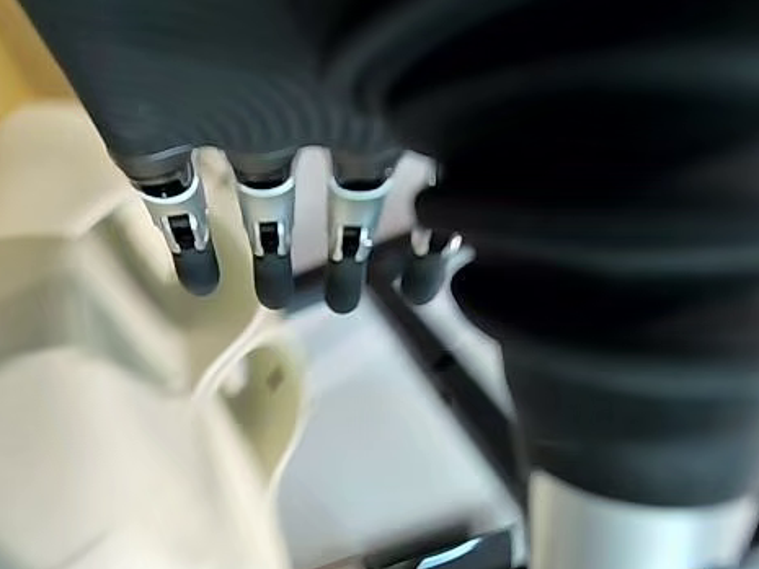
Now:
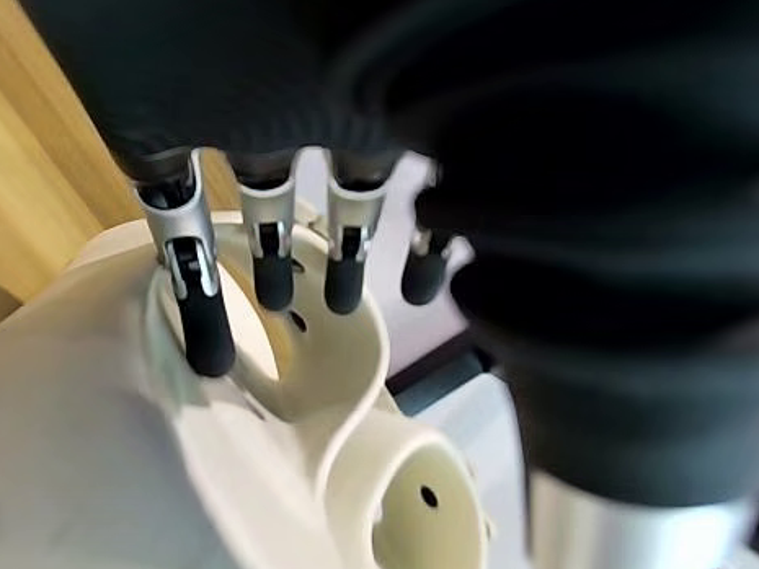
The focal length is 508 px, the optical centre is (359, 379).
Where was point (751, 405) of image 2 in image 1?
on the gripper
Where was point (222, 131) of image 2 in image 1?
on the gripper
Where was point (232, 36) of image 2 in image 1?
on the gripper
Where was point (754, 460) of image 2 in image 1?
on the gripper
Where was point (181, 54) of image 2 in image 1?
on the gripper
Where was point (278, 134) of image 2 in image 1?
on the gripper
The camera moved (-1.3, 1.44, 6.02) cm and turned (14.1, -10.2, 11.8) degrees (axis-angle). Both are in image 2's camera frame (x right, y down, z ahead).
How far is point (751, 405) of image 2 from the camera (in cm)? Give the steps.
Match in image 1: it moves with the camera, so can't triangulate
Depth ~ 5.7 cm
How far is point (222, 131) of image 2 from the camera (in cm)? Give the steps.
Match in image 1: it moves with the camera, so can't triangulate
Depth ~ 7.4 cm
